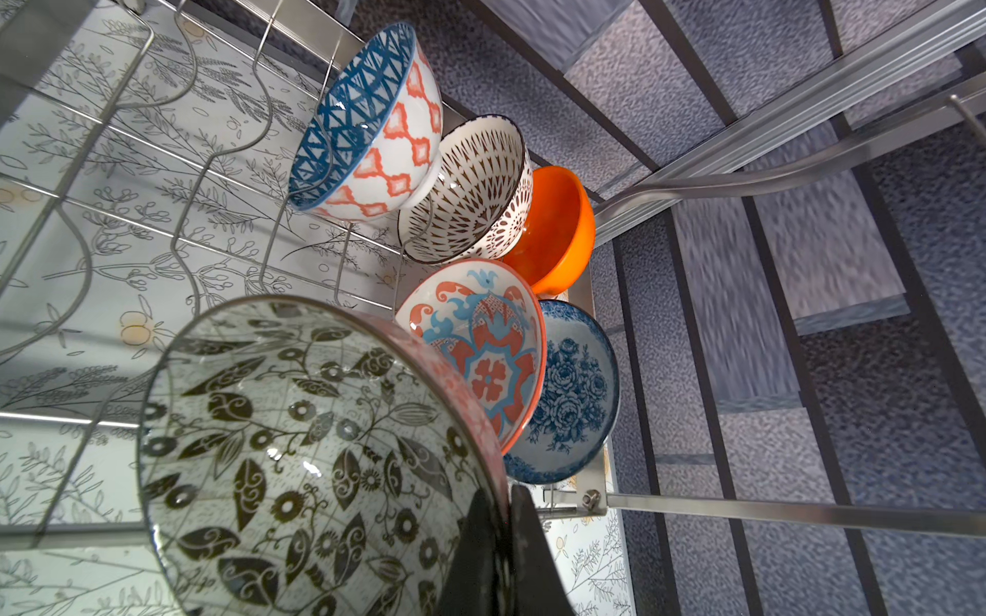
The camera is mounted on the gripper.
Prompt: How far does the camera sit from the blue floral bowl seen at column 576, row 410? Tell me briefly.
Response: Its depth is about 0.264 m.

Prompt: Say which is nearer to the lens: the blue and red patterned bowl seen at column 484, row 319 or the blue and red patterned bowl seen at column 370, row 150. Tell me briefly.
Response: The blue and red patterned bowl seen at column 370, row 150, it seems.

